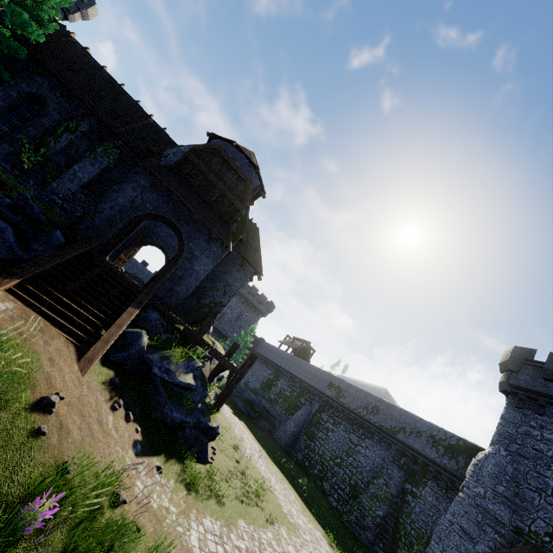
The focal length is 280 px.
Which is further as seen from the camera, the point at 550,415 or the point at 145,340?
the point at 550,415

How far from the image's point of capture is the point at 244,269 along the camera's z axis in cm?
2008

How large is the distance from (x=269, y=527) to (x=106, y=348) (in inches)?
385

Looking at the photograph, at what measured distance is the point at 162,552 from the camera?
6.34m

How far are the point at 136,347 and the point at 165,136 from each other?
1574 cm

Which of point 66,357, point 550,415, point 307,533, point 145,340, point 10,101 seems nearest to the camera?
point 66,357

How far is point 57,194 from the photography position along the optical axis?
50.1 ft

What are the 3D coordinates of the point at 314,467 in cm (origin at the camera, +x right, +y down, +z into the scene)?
(390, 1976, 2867)

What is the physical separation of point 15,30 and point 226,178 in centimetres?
1174

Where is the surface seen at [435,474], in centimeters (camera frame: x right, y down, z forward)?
(1206, 1500, 2092)

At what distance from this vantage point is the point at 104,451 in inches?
260

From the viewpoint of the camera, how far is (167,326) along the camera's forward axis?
556 inches

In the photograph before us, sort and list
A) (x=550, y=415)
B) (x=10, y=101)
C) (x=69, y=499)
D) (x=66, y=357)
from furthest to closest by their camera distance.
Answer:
(x=550, y=415), (x=10, y=101), (x=66, y=357), (x=69, y=499)

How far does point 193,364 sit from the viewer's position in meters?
11.4

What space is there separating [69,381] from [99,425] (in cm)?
135

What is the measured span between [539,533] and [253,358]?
16.6 m

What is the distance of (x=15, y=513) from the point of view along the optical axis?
4.37 meters

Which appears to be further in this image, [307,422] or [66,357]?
[307,422]

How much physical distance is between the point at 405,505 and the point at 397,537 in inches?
82.4

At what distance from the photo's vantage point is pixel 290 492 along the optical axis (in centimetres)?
1788

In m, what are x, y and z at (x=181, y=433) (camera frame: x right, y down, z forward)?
(-3.85, 6.32, 11.14)

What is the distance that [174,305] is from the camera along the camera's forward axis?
15109 mm
